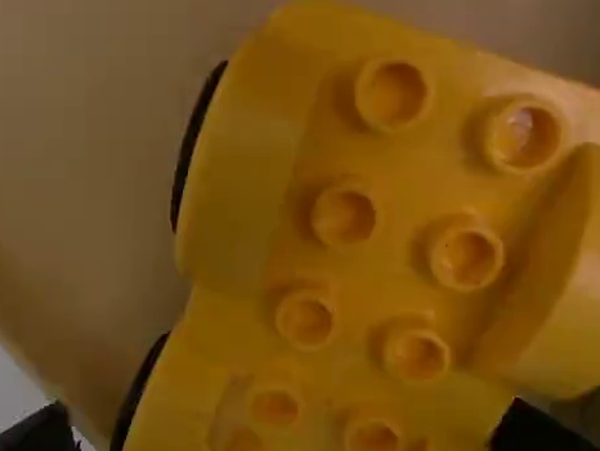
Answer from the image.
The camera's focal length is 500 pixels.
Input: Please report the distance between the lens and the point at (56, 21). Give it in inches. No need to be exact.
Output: 4 in
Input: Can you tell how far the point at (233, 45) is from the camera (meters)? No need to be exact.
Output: 0.09 m
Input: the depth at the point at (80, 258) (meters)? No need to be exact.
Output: 0.11 m
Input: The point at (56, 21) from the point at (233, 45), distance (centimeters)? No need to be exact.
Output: 3 cm
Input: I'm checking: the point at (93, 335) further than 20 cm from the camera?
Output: No
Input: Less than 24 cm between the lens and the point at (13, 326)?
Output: Yes
